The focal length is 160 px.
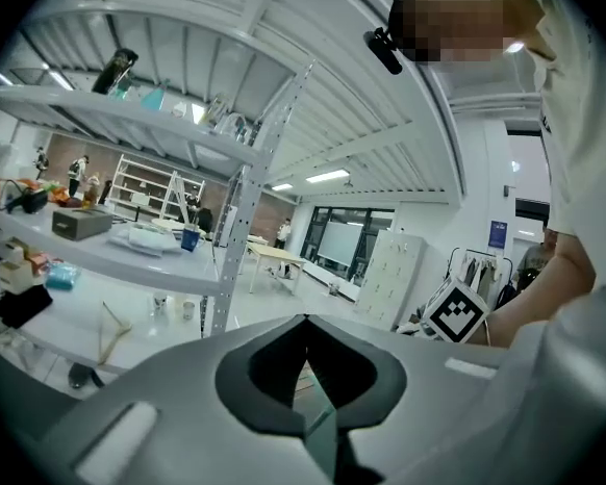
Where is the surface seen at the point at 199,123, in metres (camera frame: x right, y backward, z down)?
(-0.307, -0.346, -0.349)

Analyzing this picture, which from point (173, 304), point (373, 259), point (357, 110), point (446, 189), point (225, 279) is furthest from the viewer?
point (373, 259)

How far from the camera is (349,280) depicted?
13.808 ft

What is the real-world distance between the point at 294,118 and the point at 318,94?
62.8 cm

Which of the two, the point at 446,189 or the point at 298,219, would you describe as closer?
the point at 446,189

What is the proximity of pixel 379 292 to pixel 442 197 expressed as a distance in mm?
2279

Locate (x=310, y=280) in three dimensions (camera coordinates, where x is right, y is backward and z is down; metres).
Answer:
(0.236, -4.728, 1.166)

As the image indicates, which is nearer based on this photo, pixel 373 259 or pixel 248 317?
pixel 248 317

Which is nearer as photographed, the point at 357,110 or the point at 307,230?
the point at 357,110

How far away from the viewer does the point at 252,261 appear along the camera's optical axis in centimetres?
470.4

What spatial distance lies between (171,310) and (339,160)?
3238 millimetres

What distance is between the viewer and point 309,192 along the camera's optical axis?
5.000 metres

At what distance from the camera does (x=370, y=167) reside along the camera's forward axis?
2709 millimetres

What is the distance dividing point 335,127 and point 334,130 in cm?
7.5

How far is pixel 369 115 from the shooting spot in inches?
59.91

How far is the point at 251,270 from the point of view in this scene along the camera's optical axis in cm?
390.7

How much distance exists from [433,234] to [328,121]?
278.0cm

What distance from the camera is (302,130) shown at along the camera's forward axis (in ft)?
7.347

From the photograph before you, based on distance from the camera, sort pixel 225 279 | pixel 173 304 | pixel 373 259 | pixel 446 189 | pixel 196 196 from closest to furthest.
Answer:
1. pixel 225 279
2. pixel 173 304
3. pixel 446 189
4. pixel 373 259
5. pixel 196 196

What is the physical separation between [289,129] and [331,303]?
3.498 meters

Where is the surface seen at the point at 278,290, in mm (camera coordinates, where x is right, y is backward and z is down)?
(-507, -3160, 1003)

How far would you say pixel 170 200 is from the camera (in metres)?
4.021

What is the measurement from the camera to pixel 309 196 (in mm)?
5333
